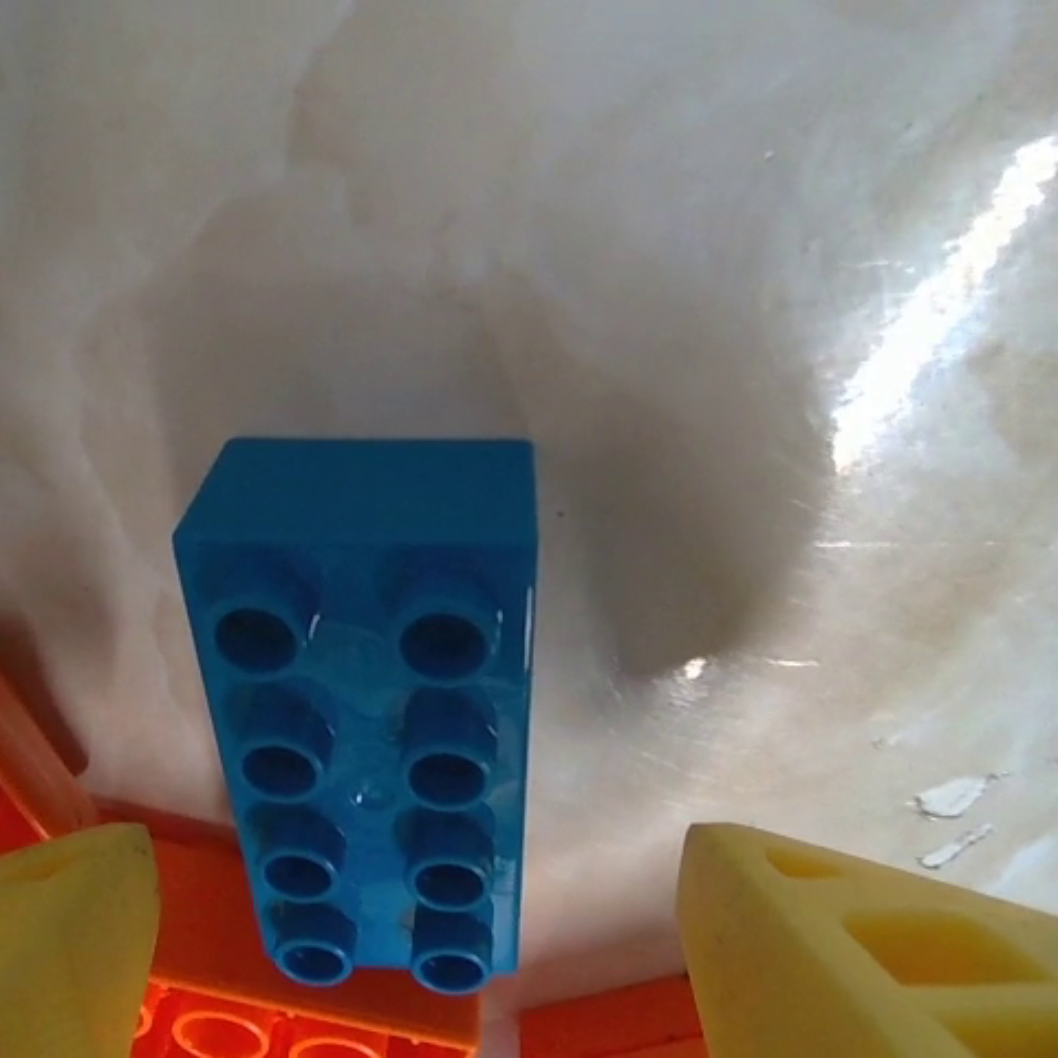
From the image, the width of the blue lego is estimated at 3.1 centimetres.
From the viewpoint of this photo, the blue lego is 8.1 centimetres away.
